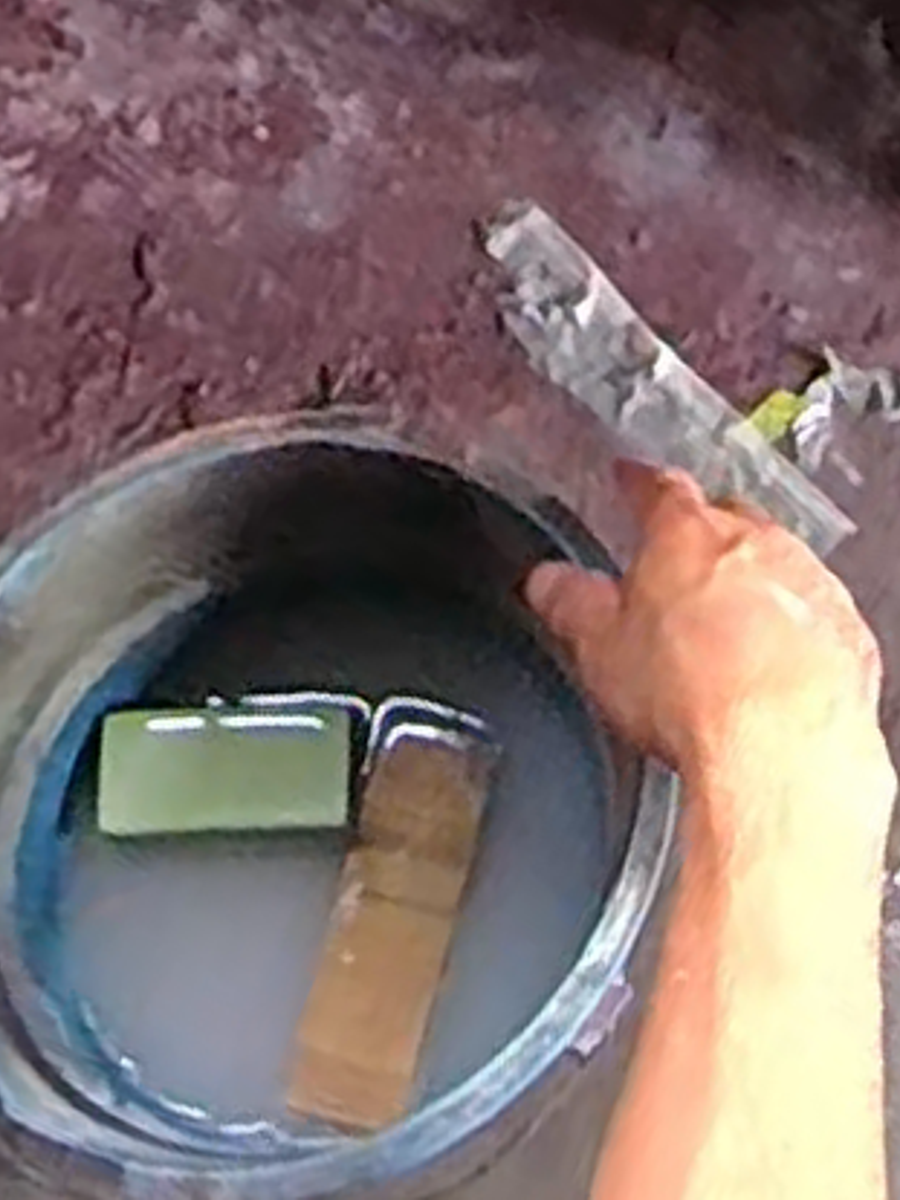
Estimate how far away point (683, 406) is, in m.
0.95
